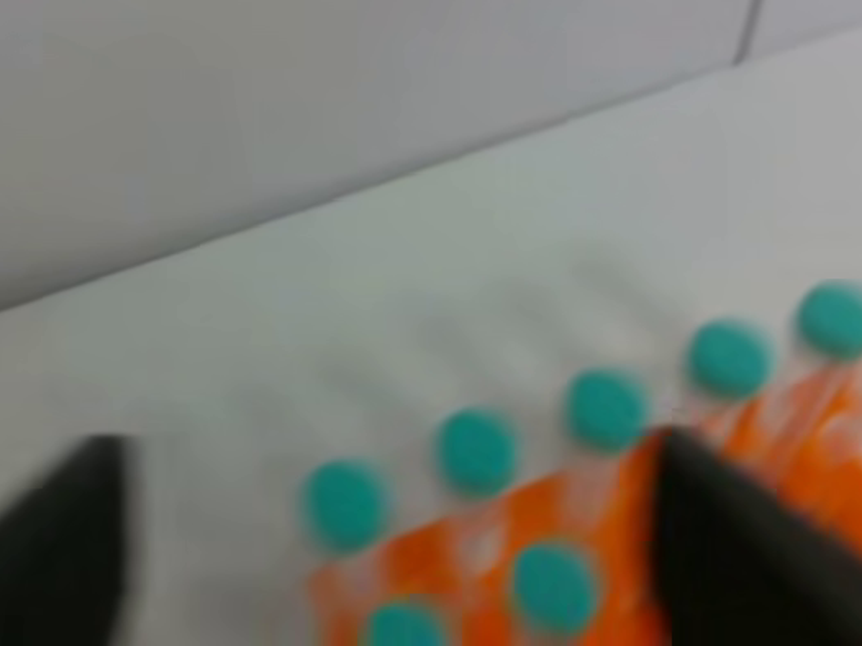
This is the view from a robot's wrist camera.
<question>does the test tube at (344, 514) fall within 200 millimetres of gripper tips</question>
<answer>yes</answer>
